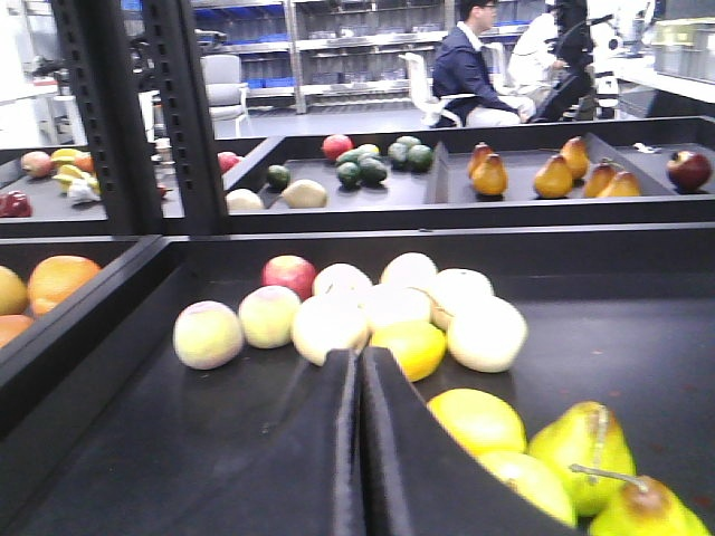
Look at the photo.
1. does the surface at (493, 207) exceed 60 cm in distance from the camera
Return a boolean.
true
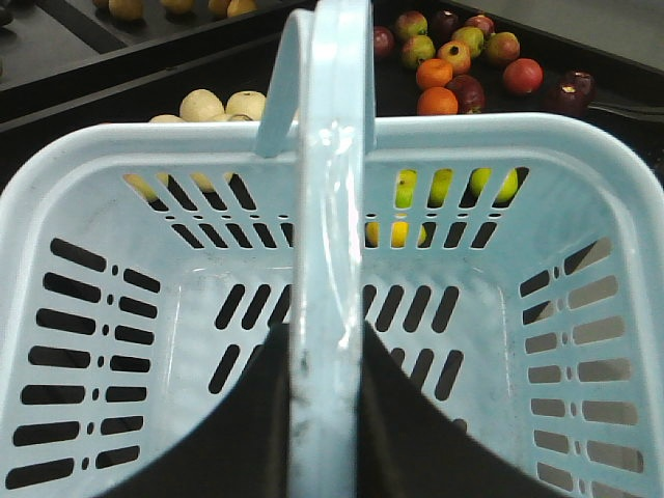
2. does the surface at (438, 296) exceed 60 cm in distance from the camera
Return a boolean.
false
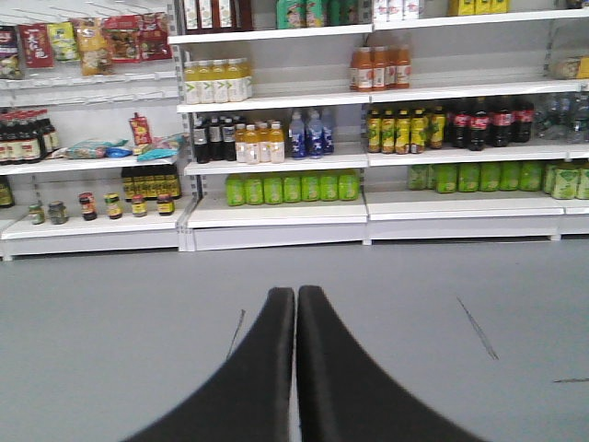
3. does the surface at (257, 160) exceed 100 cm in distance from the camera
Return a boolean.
true
